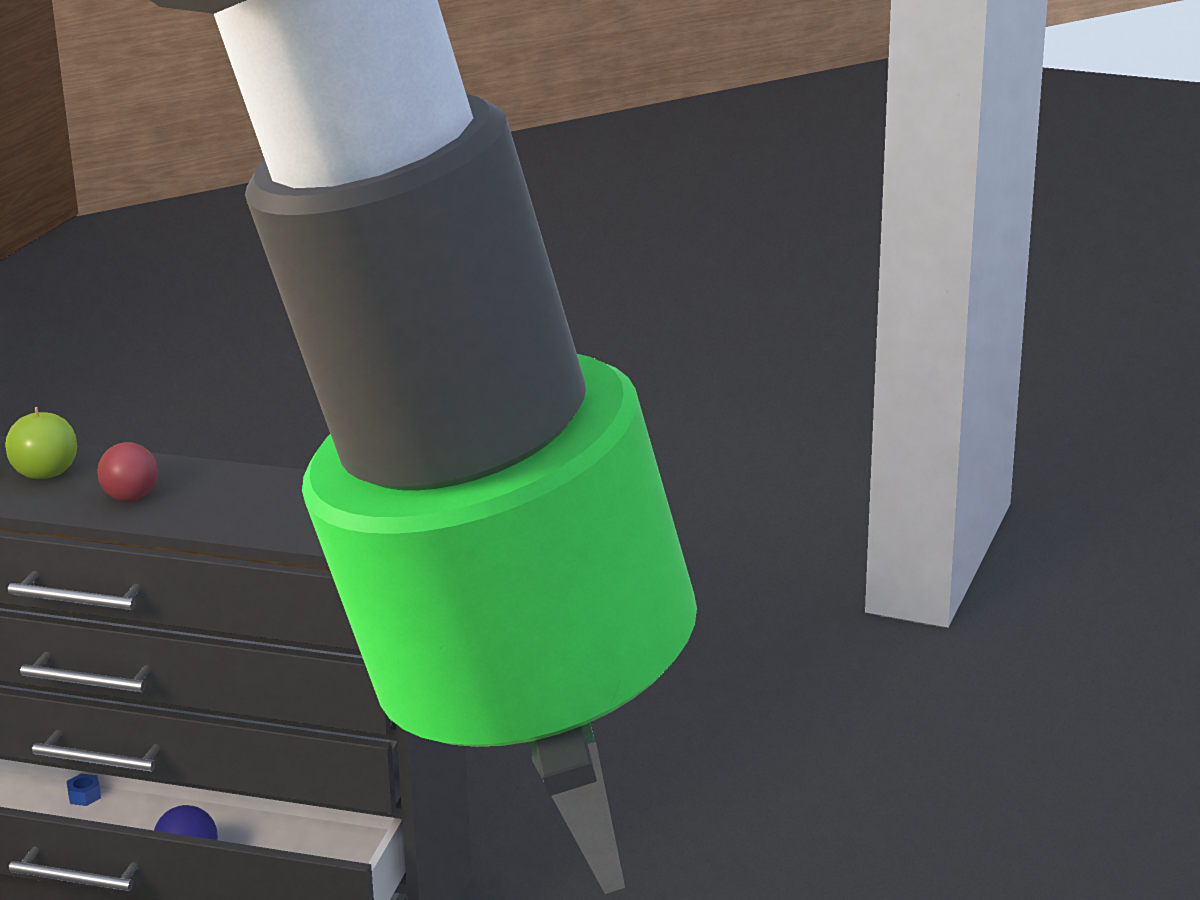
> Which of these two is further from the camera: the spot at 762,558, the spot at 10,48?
Checking the spot at 762,558 against the spot at 10,48, the farther from the camera turns out to be the spot at 10,48.
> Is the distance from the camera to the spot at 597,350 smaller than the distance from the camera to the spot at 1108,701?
no
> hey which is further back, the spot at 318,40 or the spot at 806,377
Looking at the spot at 318,40 and the spot at 806,377, the one further back is the spot at 806,377.
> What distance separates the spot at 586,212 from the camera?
From the viewpoint of this photo, the spot at 586,212 is 13.8 ft away.
